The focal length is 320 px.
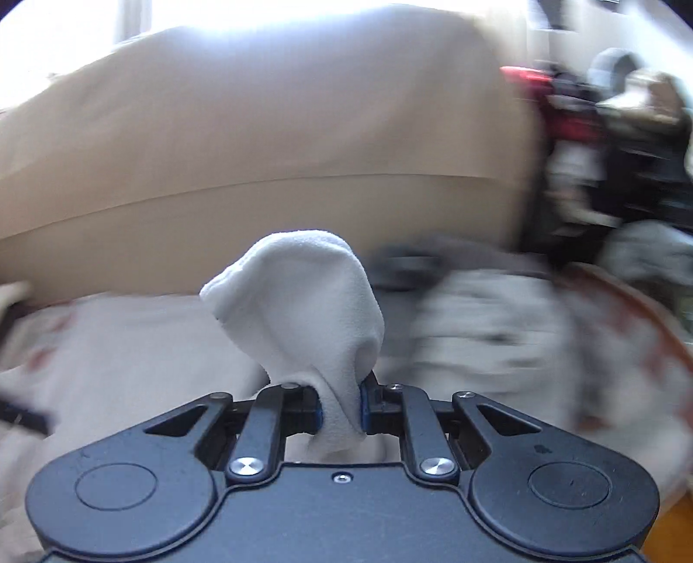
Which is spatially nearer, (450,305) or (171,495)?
(171,495)

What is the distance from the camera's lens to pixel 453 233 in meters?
0.588

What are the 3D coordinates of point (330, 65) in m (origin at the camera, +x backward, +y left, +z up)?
(-0.435, 0.016, 0.396)

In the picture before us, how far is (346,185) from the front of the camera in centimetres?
54.7

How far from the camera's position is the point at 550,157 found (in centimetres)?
49.2

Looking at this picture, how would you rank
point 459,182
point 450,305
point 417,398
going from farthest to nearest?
point 459,182 → point 450,305 → point 417,398

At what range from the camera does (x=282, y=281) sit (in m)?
0.105

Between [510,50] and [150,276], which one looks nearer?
[510,50]

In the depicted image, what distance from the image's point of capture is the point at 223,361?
497 millimetres

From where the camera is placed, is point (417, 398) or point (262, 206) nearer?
point (417, 398)

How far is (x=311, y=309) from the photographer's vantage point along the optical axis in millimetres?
108

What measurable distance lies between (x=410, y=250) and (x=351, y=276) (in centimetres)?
49.8

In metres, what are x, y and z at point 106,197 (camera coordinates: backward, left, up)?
(-0.536, 0.509, 0.224)

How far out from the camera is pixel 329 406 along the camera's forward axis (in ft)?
0.354

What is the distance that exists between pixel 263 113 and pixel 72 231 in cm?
55.9

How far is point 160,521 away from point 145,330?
64.8cm

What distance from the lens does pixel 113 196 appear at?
0.535 meters

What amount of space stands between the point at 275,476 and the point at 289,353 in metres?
0.059

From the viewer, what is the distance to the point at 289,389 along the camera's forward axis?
0.097 metres

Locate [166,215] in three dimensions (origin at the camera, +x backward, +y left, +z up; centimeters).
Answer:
(-56.6, 35.1, 17.3)

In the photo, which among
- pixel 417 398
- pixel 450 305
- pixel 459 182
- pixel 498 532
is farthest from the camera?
pixel 459 182

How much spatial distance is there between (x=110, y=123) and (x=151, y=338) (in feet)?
1.491

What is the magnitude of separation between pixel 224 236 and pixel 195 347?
222 mm
